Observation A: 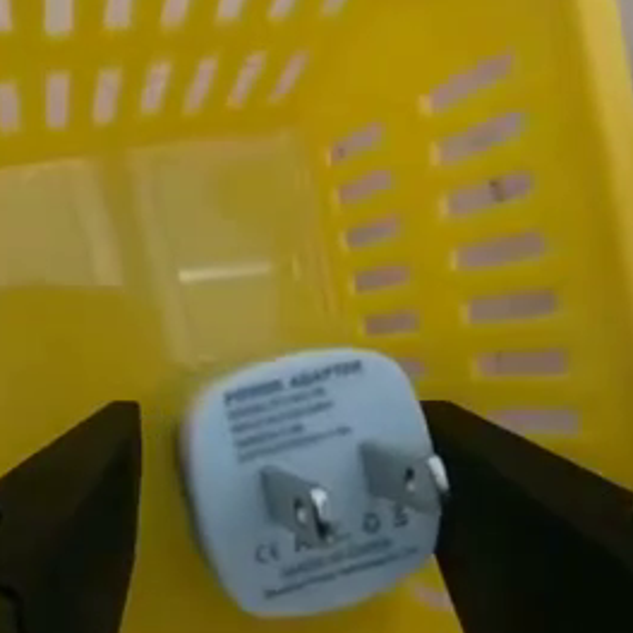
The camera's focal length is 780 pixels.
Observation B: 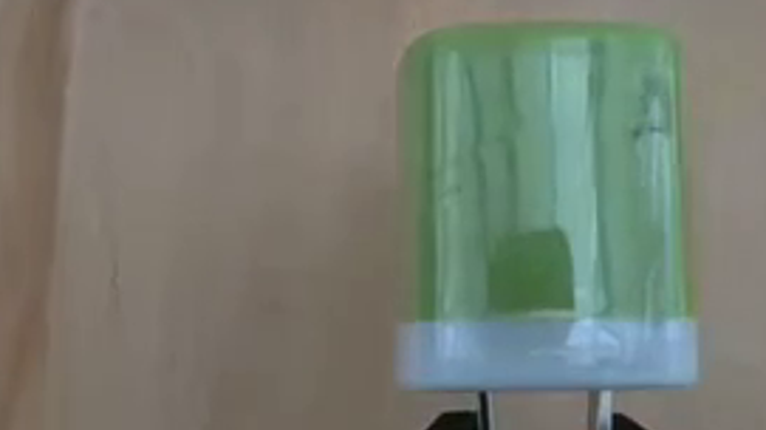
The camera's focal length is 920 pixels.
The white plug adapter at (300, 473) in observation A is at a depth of 80 mm.
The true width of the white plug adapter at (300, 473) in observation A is 27 mm.
